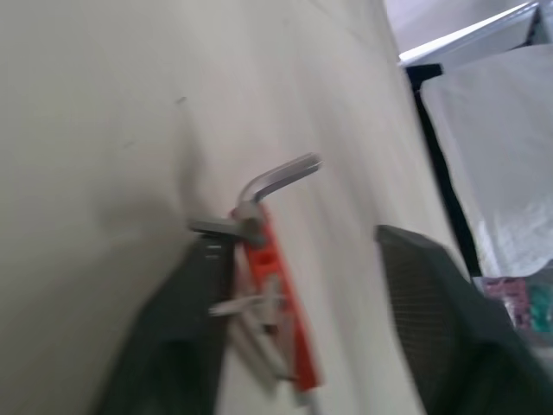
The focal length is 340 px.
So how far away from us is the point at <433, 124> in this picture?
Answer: Roughly 25.1 inches from the viewpoint.
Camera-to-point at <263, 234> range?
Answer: The camera is 3.8 inches from the point at <263, 234>.
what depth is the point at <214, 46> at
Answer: It's 4.6 inches away.
